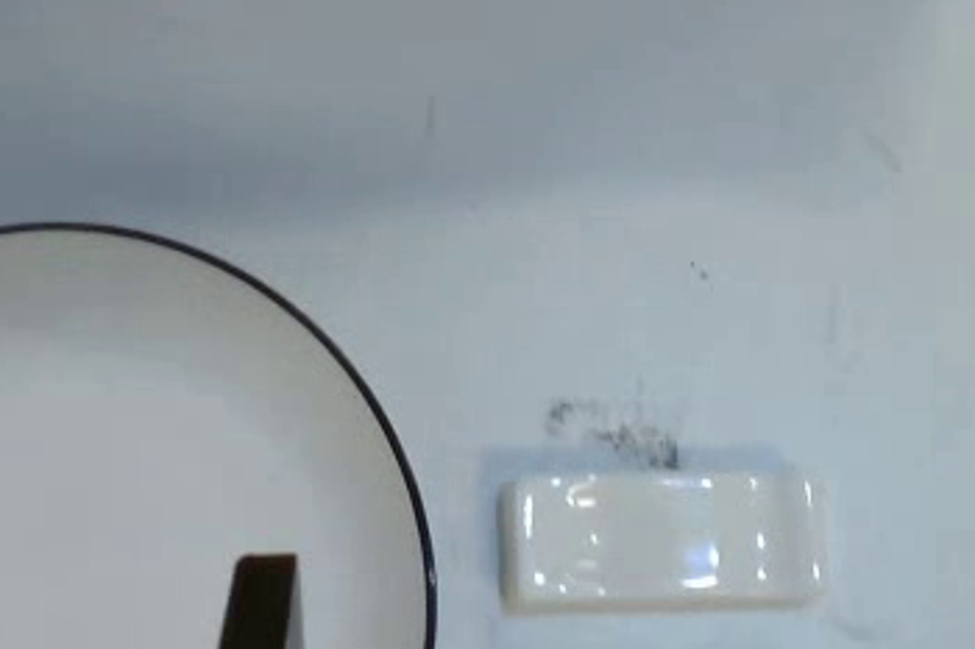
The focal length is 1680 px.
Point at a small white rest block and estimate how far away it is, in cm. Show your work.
Pixel: (594, 541)
Edge pixels: (502, 543), (822, 538)
Apparent size = √((822 - 502)² + (543 - 538)²) = 320 px
True size ≈ 7.6 cm
Depth = focal length × true size / apparent size = 1680 × 7.6 / 320 = 39.9 cm
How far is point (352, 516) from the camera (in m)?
0.404
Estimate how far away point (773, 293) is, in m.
0.428
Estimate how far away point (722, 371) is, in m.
0.423
